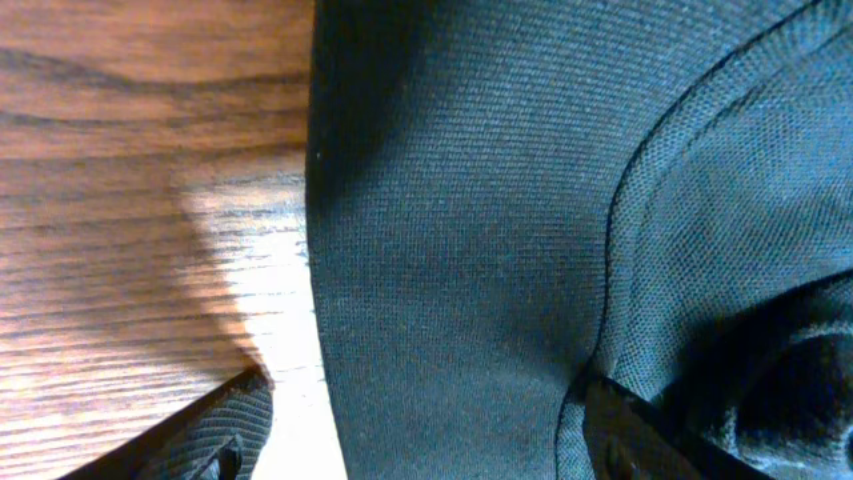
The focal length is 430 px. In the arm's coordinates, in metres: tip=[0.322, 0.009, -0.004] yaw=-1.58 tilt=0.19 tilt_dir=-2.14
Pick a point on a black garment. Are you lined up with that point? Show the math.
Black garment: pixel (581, 152)
Where the gripper would land: (422, 388)
Offset right in the image ≈ 0.028 m
Offset up in the image ≈ 0.052 m
Image right, in the arm's axes = (cos(yaw), sin(yaw)) = (cos(-1.58), sin(-1.58)) = (-0.009, -1.000)
Image up, in the arm's axes = (-sin(yaw), cos(yaw)) = (1.000, -0.009)
Move = offset right × image right + offset up × image up = 0.028 × (-0.009, -1.000) + 0.052 × (1.000, -0.009) = (0.052, -0.028) m
Goal = tip + move = (0.322, 0.009) + (0.052, -0.028) = (0.374, -0.019) m
Length of the move = √(0.052² + (-0.028)²) = 0.059 m
Lined up (within 0.02 m)? 0.059 ≥ 0.02, so no
